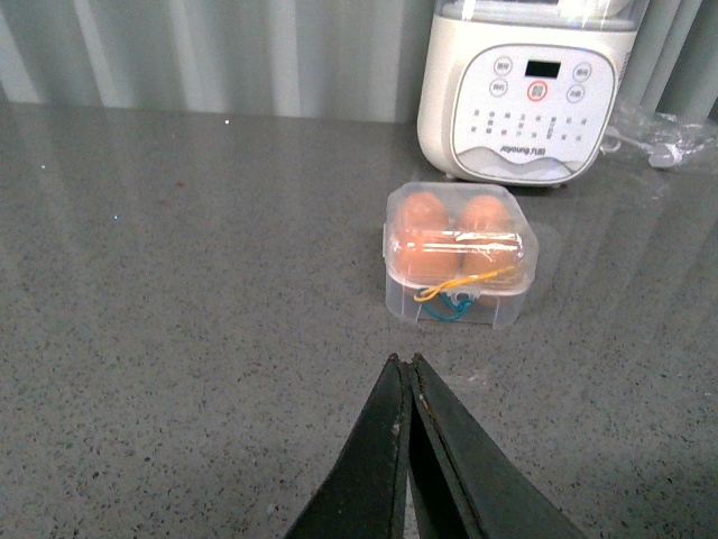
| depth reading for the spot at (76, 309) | 0.307 meters |
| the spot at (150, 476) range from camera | 0.210 meters |
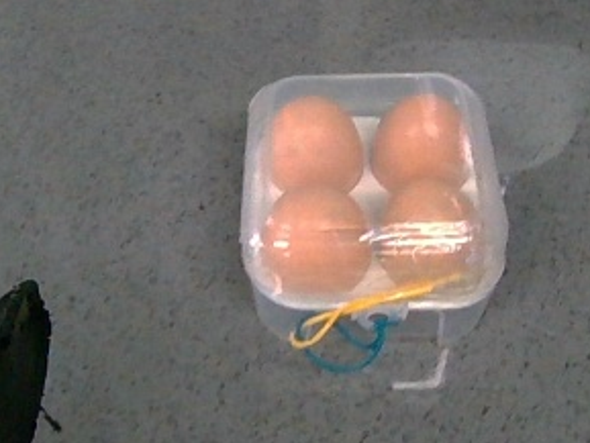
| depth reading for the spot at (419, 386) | 0.321 meters |
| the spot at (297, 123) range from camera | 0.327 meters |
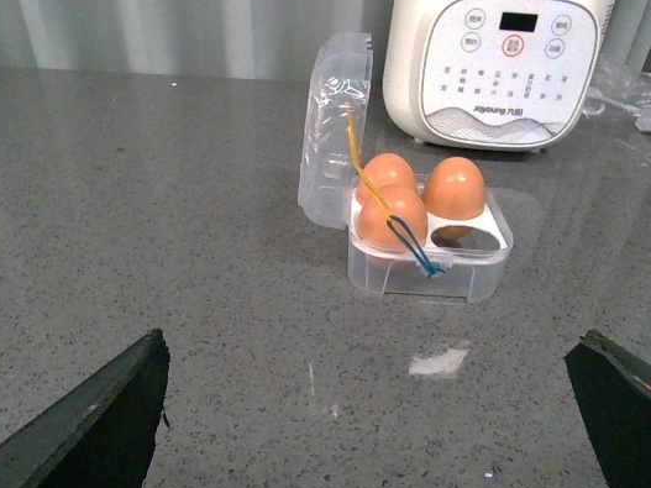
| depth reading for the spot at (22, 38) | 0.717 meters |
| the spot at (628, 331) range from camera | 0.289 meters |
